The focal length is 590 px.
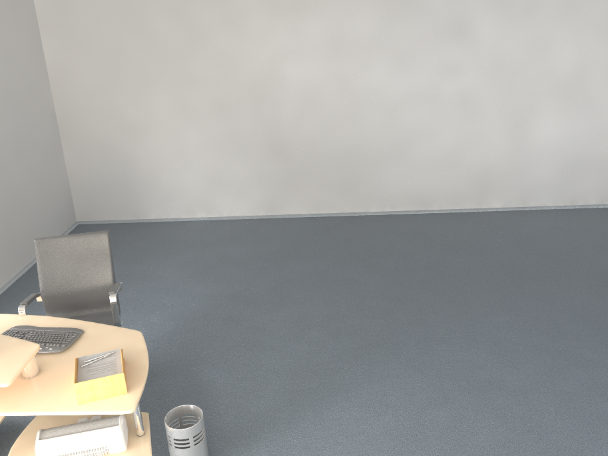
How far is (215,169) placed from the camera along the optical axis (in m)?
7.03

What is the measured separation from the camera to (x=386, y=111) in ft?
22.0

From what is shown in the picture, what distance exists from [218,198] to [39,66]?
2.46 metres

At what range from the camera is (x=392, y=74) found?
656cm

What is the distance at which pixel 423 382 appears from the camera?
401cm

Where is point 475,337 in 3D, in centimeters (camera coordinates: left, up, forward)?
(-130, -83, 449)

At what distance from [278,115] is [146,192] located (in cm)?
188

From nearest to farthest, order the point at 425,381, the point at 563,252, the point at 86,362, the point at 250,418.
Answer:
the point at 86,362 → the point at 250,418 → the point at 425,381 → the point at 563,252

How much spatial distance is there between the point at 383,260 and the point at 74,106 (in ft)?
13.0

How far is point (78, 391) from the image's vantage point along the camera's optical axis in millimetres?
2743

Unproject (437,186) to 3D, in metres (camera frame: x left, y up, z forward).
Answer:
(-1.58, 0.49, 7.01)

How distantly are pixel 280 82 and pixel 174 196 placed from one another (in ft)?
6.18

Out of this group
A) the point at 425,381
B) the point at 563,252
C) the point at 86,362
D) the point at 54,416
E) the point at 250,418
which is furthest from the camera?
the point at 563,252

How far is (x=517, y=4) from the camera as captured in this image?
6.26 metres

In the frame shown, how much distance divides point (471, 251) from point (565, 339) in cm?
170

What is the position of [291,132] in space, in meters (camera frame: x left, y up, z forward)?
(0.15, 1.11, 6.83)

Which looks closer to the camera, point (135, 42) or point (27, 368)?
point (27, 368)

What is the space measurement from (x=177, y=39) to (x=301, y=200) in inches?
90.7

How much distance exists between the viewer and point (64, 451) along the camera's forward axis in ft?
9.82

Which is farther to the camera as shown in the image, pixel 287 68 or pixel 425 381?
pixel 287 68

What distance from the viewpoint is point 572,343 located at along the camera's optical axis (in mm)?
4363

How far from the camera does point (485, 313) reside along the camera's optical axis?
4.82 metres

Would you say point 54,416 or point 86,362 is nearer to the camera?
point 86,362
